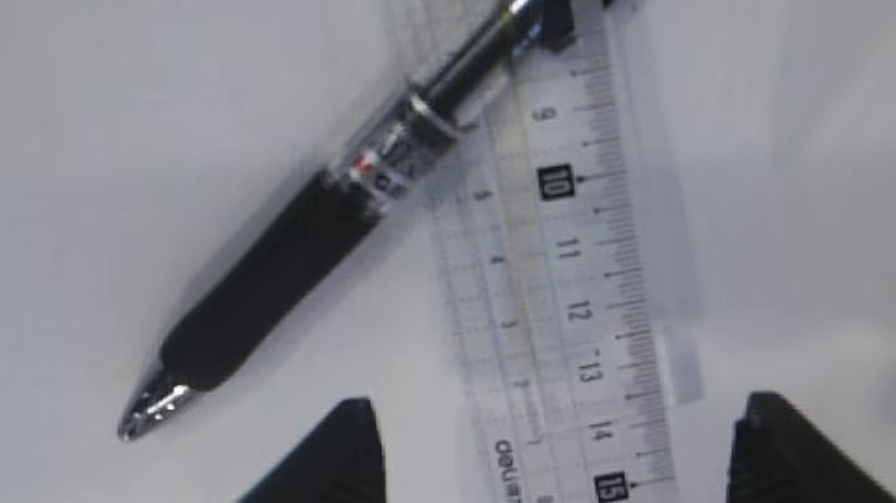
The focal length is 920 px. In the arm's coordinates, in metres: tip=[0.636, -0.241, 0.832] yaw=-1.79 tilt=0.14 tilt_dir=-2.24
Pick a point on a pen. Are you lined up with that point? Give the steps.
Pen: pixel (459, 96)
Spot straight below the gripper: (525, 301)
Gap right in the picture: about -0.010 m
Gap up in the picture: about 0.035 m
Picture right, in the arm's axes = (cos(yaw), sin(yaw)) = (cos(-1.79), sin(-1.79)) = (-0.217, -0.976)
Picture up, in the arm's axes = (-sin(yaw), cos(yaw)) = (0.976, -0.217)
Move = gap right * picture right + gap up * picture up = -0.010 * (-0.217, -0.976) + 0.035 * (0.976, -0.217) = (0.036, 0.002) m
New position = tip + move = (0.636, -0.241) + (0.036, 0.002) = (0.672, -0.239) m
Distance to move = sqrt(0.036^2 + 0.002^2) = 0.036 m
Lined up (within 0.02 m)? 0.036 >= 0.02, so no
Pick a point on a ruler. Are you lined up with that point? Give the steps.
Ruler: pixel (550, 174)
Spot straight below the gripper: (525, 301)
Gap right in the picture: about 0.005 m
Gap up in the picture: about 0.021 m
Picture right, in the arm's axes = (cos(yaw), sin(yaw)) = (cos(-1.79), sin(-1.79)) = (-0.217, -0.976)
Picture up, in the arm's axes = (-sin(yaw), cos(yaw)) = (0.976, -0.217)
Move = gap right * picture right + gap up * picture up = 0.005 * (-0.217, -0.976) + 0.021 * (0.976, -0.217) = (0.019, -0.009) m
New position = tip + move = (0.636, -0.241) + (0.019, -0.009) = (0.655, -0.250) m
Distance to move = sqrt(0.019^2 + (-0.009)^2) = 0.021 m
Lined up (within 0.02 m)? 0.021 >= 0.02, so no
